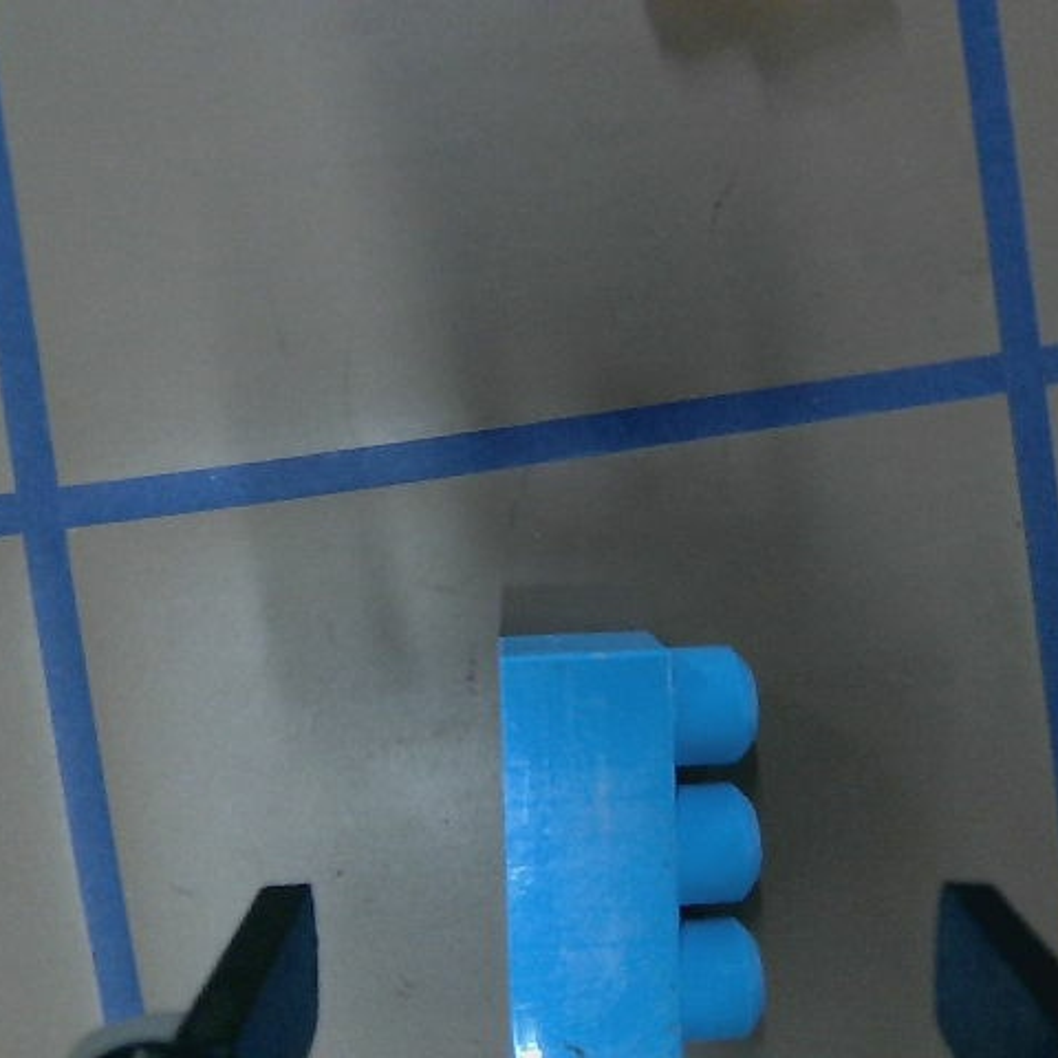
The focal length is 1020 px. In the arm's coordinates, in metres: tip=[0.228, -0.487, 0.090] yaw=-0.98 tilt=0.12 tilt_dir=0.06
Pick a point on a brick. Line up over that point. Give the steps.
Brick: pixel (616, 847)
Spot straight below the gripper: (598, 802)
Offset right in the image: about 0.004 m
Offset up in the image: about -0.010 m
Image right, in the arm's axes = (cos(yaw), sin(yaw)) = (cos(-0.98), sin(-0.98)) = (0.557, -0.830)
Image up, in the arm's axes = (-sin(yaw), cos(yaw)) = (0.830, 0.557)
Move = offset right * image right + offset up * image up = 0.004 * (0.557, -0.830) + (-0.010) * (0.830, 0.557) = (-0.006, -0.009) m
New position = tip + move = (0.228, -0.487) + (-0.006, -0.009) = (0.222, -0.496) m
Distance to move = sqrt((-0.006)^2 + (-0.009)^2) = 0.011 m
Lined up already (within 0.02 m)? 0.011 < 0.02, so yes
